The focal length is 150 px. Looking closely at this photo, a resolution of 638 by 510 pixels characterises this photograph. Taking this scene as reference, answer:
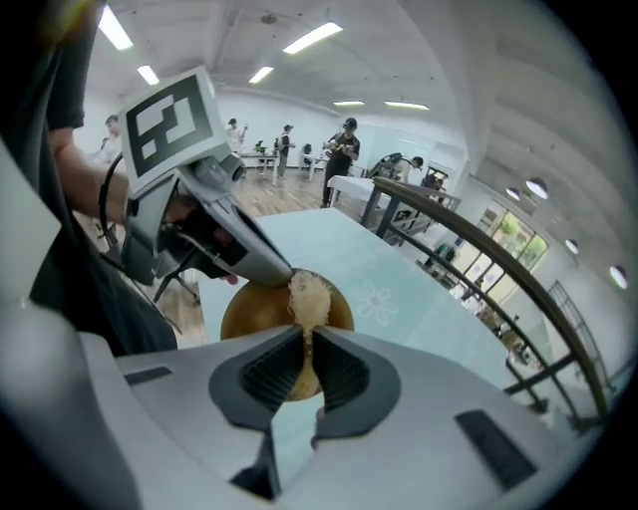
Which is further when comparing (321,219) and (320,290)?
(321,219)

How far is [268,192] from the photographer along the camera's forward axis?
3281 mm

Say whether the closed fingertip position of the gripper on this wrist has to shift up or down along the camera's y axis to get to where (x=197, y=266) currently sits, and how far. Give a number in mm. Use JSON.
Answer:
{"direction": "up", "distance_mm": 41}

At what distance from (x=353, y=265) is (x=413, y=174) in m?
4.816

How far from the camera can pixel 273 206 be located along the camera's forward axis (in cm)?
276.2

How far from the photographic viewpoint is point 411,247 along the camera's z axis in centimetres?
220.5

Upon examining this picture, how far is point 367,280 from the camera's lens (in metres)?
0.489

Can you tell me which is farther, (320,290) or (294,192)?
(294,192)

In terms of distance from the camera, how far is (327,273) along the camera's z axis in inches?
19.20

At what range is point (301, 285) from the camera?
0.111 metres

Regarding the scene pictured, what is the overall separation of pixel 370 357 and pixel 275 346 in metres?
0.050

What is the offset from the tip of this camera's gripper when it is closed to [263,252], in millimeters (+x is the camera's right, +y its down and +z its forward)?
(-36, -54, 25)

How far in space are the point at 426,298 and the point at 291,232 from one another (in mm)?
588

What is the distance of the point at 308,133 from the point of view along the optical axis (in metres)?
4.713

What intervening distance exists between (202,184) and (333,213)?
0.815 meters

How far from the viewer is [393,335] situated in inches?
13.55

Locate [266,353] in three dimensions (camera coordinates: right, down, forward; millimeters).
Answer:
(-23, 51, 68)

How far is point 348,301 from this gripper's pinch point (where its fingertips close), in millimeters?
338

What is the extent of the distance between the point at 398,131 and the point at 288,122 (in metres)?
3.629

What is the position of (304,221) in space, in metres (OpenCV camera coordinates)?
(-0.035, -0.159, 0.730)

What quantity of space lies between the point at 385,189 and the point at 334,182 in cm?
131.6

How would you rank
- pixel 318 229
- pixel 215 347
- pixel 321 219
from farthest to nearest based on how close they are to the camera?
pixel 321 219
pixel 318 229
pixel 215 347

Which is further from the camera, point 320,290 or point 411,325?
point 411,325

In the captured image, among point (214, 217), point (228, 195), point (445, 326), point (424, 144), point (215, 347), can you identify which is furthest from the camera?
point (424, 144)

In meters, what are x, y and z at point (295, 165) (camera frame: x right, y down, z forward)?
(-0.599, -3.316, 5.179)

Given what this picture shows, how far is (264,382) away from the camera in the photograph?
0.064 meters

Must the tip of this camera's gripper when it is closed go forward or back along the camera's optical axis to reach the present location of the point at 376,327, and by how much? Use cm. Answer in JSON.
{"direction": "forward", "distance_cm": 25.3}
